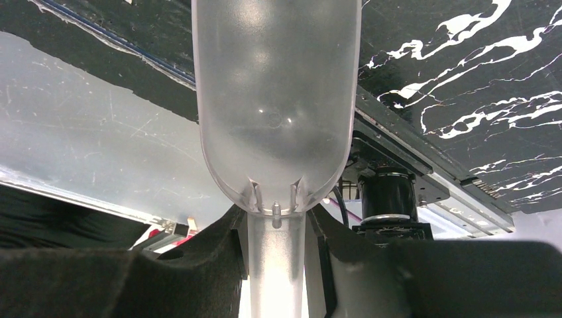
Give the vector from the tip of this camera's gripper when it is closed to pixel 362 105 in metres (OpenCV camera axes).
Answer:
(0.076, -0.071, 0.113)

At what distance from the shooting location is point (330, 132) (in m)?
0.11

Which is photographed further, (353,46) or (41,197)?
(41,197)

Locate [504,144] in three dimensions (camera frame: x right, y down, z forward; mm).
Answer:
(227, -18, 289)

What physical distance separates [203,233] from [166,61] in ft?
0.65

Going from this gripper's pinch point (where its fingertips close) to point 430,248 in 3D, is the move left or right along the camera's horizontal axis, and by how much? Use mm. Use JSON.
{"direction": "right", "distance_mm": 19}

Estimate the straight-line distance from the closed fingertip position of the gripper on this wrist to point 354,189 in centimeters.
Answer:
26.2

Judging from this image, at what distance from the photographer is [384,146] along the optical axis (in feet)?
1.04

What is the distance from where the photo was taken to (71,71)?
258mm

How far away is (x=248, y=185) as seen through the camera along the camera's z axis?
0.11m

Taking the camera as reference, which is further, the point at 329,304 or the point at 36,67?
the point at 36,67

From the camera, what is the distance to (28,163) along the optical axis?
0.44 metres

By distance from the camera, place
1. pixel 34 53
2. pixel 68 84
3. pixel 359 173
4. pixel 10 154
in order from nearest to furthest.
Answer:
pixel 34 53, pixel 68 84, pixel 359 173, pixel 10 154

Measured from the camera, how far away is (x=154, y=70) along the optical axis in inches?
9.67

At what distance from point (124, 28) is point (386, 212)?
11.65 inches

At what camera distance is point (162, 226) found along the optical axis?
0.70 metres

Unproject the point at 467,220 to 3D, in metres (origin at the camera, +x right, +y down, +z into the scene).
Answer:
(0.307, 0.096, 0.470)

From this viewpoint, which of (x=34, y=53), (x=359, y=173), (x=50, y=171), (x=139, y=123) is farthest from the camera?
(x=50, y=171)

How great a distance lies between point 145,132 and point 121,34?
134 mm

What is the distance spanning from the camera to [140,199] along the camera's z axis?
0.54 meters

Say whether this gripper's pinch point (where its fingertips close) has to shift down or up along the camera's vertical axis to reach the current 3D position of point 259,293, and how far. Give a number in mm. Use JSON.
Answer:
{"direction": "down", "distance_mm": 36}

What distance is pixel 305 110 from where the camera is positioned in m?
0.10

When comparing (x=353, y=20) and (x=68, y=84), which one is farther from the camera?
(x=68, y=84)

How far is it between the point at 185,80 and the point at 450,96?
229 mm

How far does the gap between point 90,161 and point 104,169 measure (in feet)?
0.08

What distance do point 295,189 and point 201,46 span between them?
0.205 ft

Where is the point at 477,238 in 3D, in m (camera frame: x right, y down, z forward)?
(0.362, 0.141, 0.525)
